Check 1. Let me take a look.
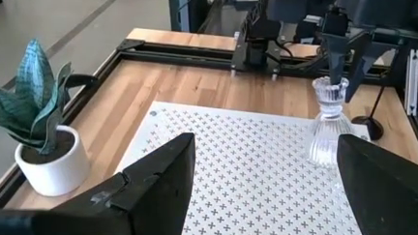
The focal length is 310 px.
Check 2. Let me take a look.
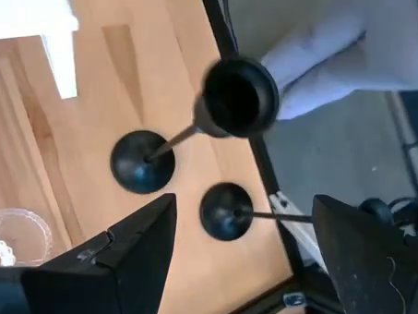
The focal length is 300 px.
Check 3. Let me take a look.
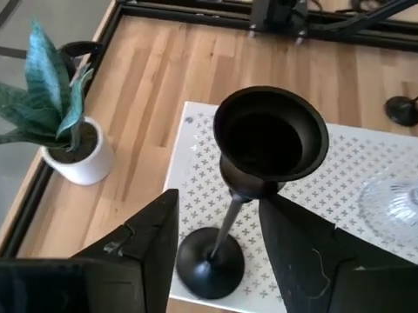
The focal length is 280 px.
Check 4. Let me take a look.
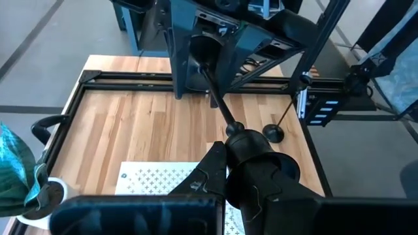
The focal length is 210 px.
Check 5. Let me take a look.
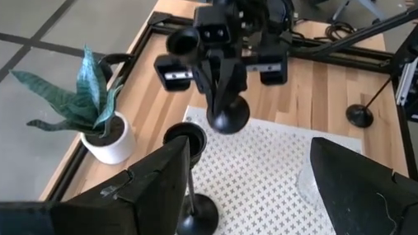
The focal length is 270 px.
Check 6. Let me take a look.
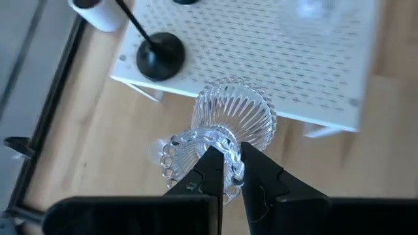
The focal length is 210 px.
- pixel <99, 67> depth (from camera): 479 mm
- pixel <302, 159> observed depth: 384 mm
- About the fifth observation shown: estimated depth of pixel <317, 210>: 396 mm
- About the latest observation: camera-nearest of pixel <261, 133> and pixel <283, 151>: Pixel <261, 133>
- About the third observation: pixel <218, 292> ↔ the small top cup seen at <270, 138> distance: 207 mm
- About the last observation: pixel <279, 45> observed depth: 265 mm
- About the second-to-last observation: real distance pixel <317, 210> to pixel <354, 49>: 577 mm
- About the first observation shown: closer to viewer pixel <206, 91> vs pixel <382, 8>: Pixel <382, 8>
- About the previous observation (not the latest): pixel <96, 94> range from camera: 492 mm
